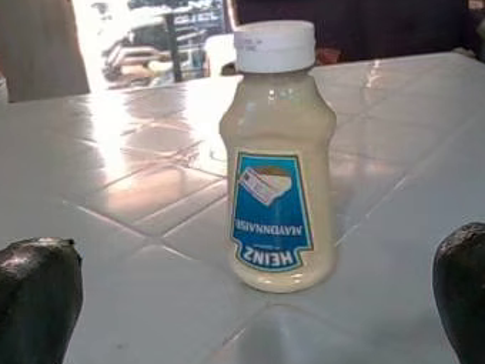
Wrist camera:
If a horizontal line swept up the image from its bottom edge, which would it touch first, the bottle at x=277, y=123 or the white cap at x=271, y=44?
the bottle

Which side of the photo, top or bottom, should a crop start from so that the bottle at x=277, y=123 disappears before the white cap at x=271, y=44?
bottom

